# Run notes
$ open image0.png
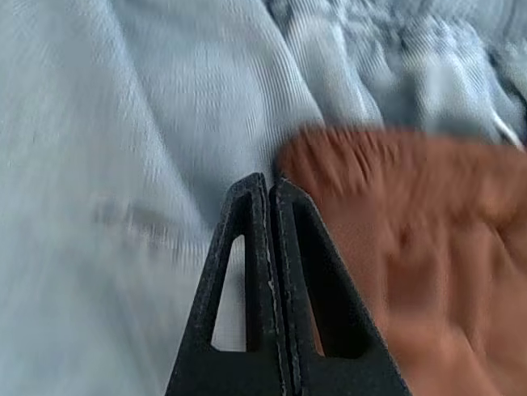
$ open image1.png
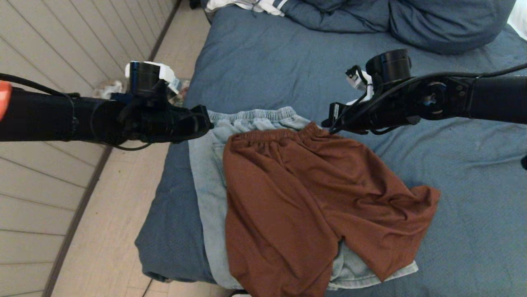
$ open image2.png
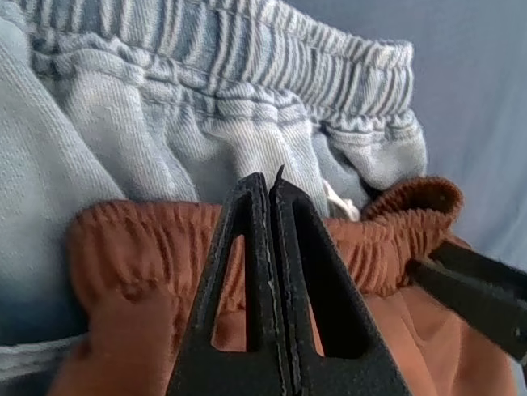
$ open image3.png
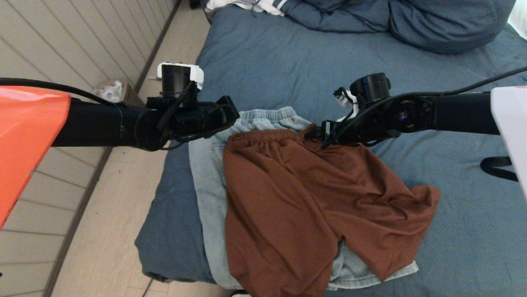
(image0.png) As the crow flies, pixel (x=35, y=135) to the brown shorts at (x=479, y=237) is 18.9 centimetres.
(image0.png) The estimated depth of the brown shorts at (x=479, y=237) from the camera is 23.9 centimetres.
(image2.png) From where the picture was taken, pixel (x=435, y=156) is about 38.7 centimetres away.
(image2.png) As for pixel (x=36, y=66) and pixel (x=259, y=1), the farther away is pixel (x=259, y=1).
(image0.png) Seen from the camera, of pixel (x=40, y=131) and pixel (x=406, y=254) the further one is pixel (x=406, y=254).
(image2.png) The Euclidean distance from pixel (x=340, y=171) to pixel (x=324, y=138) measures 2.3 centimetres.
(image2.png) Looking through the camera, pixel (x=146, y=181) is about 16.5 centimetres away.
